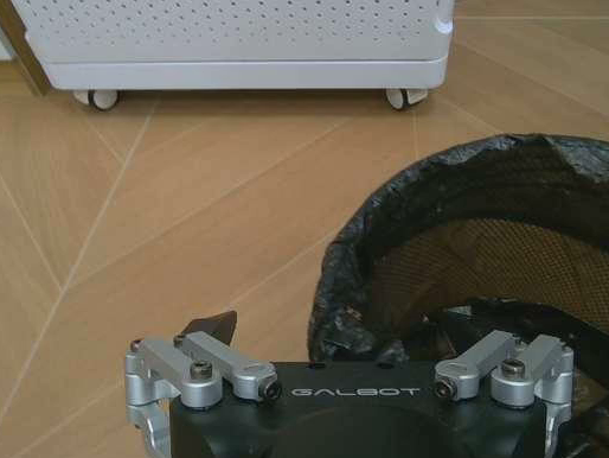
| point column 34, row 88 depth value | 0.73 meters. |
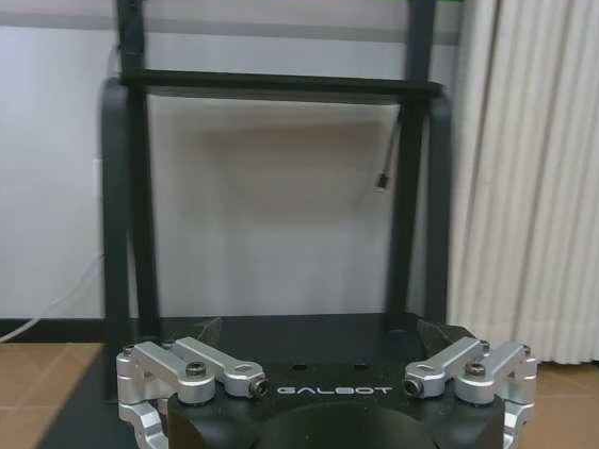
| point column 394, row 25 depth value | 0.86 meters. |
